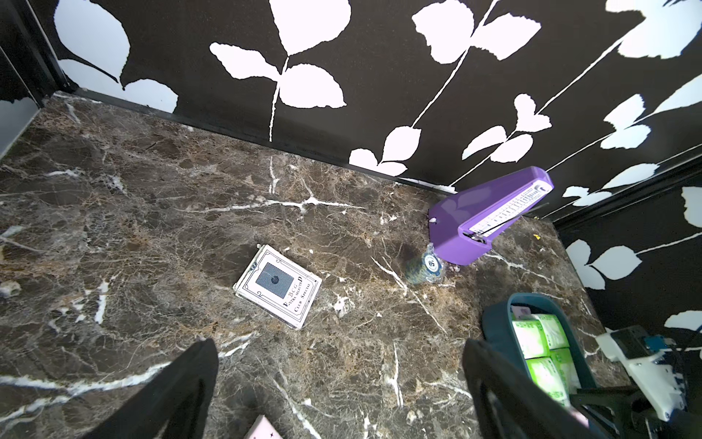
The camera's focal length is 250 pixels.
> Estimate the distance that separates the card pack near column 277, row 284 and the metronome near column 490, row 220.
A) 1696 mm
B) 3698 mm
C) 777 mm
D) 356 mm
D
> Estimate the distance that separates point column 596, row 277 and the storage box near column 497, row 323.
A) 246 mm
B) 524 mm
C) 359 mm
D) 169 mm
B
> Estimate the distance that separates point column 248, row 168 and point column 442, row 128.
A) 354 mm
B) 76 mm
C) 164 mm
D) 35 mm
A
> Estimate the distance that separates point column 304, row 303 and point column 369, row 276.
A) 61 mm
B) 123 mm
B
> Estimate the distance that separates point column 325, row 89 and point column 340, row 182.
A) 300 mm
B) 602 mm
C) 149 mm
D) 1211 mm
C
> Give the depth of the card pack near column 277, row 284 relative to the camera.
A) 310 mm
B) 187 mm
C) 113 mm
A
